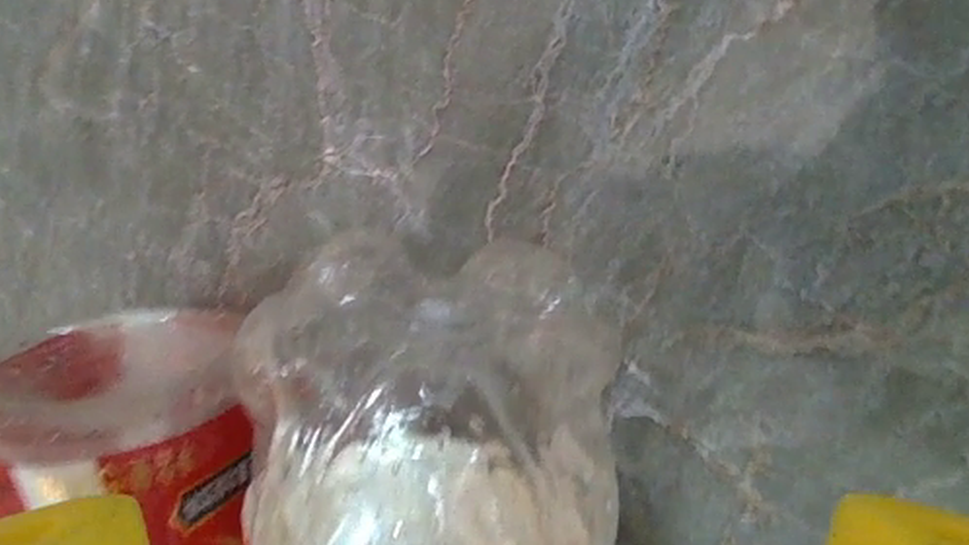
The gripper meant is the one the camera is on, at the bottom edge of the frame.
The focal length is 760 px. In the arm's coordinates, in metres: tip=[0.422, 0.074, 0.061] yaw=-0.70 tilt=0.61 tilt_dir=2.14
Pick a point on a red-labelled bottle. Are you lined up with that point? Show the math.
Red-labelled bottle: pixel (430, 542)
Going straight down, the gripper lands at: (624, 395)
Offset right in the image ≈ -0.007 m
Offset up in the image ≈ -0.004 m
Image right, in the arm's axes = (cos(yaw), sin(yaw)) = (cos(-0.70), sin(-0.70)) = (0.765, -0.644)
Image up, in the arm's axes = (-sin(yaw), cos(yaw)) = (0.644, 0.765)
Move = offset right * image right + offset up * image up = -0.007 * (0.765, -0.644) + (-0.004) * (0.644, 0.765) = (-0.008, 0.001) m
Target = tip + move = (0.422, 0.074) + (-0.008, 0.001) = (0.414, 0.075) m
Distance to move = sqrt((-0.008)^2 + 0.001^2) = 0.008 m
Lined up (within 0.02 m)? 0.008 < 0.02, so yes
